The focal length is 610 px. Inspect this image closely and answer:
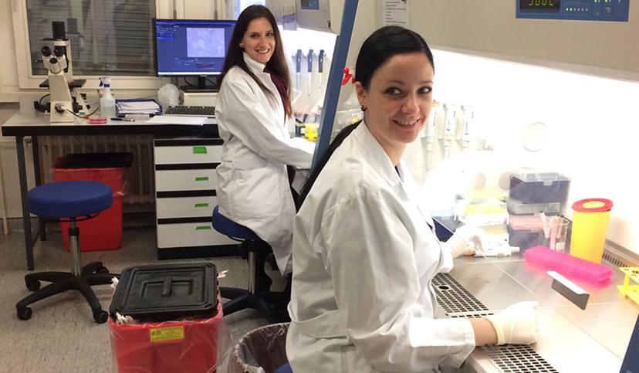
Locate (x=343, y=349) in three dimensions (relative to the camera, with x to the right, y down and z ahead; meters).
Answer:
(0.05, 0.34, 1.25)

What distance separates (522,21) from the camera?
4.02ft

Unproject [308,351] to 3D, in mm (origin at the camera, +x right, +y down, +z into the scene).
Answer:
(-24, 357, 1312)

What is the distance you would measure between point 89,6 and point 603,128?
11.4 ft

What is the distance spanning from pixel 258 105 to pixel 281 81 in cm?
28

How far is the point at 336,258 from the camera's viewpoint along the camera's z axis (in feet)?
3.79

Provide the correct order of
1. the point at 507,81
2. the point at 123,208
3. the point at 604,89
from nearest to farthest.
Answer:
the point at 604,89
the point at 507,81
the point at 123,208

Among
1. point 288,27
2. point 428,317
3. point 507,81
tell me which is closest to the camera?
point 428,317

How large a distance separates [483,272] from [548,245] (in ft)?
0.77

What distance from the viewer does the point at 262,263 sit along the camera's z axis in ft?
9.74

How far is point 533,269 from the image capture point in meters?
1.55

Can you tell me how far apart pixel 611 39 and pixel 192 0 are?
349 centimetres

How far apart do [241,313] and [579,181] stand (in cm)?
184

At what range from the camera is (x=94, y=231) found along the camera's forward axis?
3.69 meters

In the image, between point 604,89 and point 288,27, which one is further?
point 288,27

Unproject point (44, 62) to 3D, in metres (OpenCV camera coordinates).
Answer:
(-1.53, -0.69, 3.37)

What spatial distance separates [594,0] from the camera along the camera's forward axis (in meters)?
1.05

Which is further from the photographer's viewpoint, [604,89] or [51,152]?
[51,152]

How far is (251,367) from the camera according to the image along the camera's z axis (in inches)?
71.4

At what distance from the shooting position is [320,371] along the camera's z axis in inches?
50.8

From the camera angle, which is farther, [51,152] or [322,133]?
[51,152]

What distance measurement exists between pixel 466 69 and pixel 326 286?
1.00 meters

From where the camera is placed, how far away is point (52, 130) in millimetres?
3285
